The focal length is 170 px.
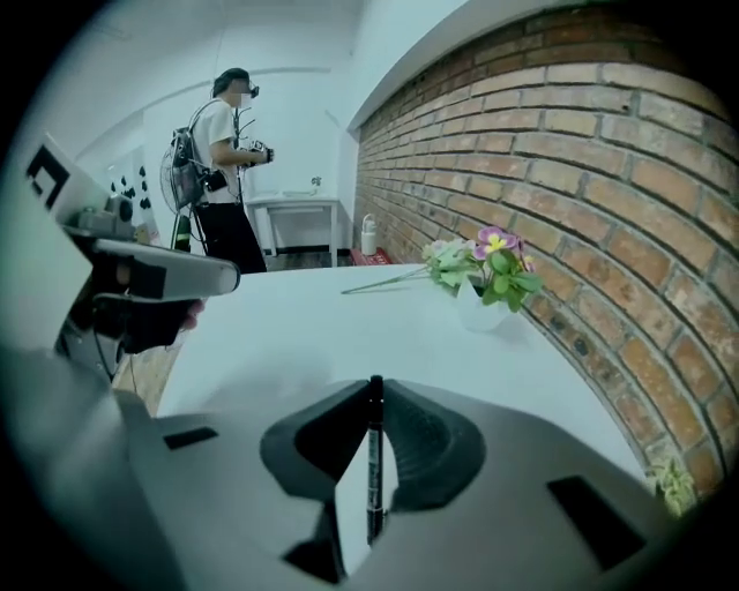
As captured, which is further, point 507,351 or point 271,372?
point 507,351

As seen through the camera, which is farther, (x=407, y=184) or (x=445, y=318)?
(x=407, y=184)

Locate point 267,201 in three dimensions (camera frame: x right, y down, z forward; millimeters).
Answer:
(-920, -788, 1236)

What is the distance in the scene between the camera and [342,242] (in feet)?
6.97

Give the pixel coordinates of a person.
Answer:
(225, 174)

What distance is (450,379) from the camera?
0.19 metres

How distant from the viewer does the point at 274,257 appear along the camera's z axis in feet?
6.49

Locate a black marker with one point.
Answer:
(375, 463)

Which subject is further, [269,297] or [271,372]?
[269,297]

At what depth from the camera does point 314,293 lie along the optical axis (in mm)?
295

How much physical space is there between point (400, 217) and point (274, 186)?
159.7 centimetres

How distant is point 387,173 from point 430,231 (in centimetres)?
58.5

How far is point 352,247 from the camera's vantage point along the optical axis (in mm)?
2118

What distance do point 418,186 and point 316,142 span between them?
1568mm

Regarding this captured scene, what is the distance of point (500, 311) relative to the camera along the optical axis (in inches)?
8.46

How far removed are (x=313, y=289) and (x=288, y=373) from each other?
16.4 centimetres

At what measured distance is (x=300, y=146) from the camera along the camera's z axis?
1379mm

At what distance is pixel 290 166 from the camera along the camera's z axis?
1.47 metres

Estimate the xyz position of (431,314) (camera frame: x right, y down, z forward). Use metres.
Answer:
(0.093, 0.034, 0.281)
